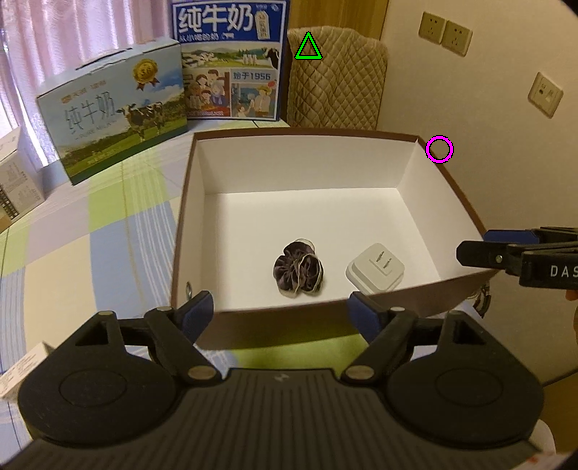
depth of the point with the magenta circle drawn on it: 29.0 inches.
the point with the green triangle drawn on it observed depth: 22.2 inches.
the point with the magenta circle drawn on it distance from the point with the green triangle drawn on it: 20.3 inches.
